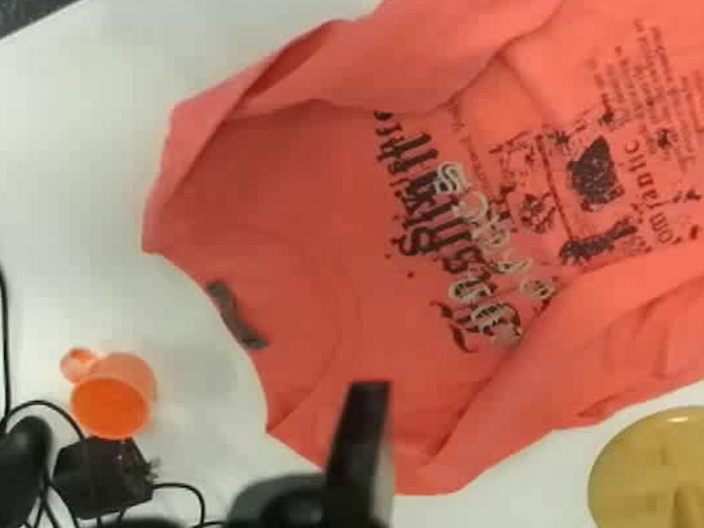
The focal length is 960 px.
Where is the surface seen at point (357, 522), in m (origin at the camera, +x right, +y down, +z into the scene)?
(0.001, 0.030, 0.113)

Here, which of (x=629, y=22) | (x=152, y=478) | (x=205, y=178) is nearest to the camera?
(x=629, y=22)

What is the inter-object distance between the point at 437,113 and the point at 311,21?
100mm

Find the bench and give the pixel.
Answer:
[79,129]

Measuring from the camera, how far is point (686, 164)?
25.45 inches

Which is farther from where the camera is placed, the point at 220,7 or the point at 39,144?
the point at 39,144

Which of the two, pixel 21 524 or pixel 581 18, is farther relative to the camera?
pixel 21 524

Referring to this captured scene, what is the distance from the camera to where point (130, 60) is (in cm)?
65.5

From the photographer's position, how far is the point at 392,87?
2.010 ft

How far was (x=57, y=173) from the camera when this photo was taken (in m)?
0.698

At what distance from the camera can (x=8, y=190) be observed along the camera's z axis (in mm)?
708

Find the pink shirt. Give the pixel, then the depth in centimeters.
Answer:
(564,170), 65.7 centimeters

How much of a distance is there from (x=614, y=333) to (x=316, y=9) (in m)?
0.312

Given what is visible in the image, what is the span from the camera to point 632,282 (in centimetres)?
67.6

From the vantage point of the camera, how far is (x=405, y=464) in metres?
0.764

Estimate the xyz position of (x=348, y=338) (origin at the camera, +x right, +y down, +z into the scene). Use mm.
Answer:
(-2, 57, 730)

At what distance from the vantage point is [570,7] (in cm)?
60.4

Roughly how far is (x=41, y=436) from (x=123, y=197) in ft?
0.731

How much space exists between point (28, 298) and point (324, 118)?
0.893 feet
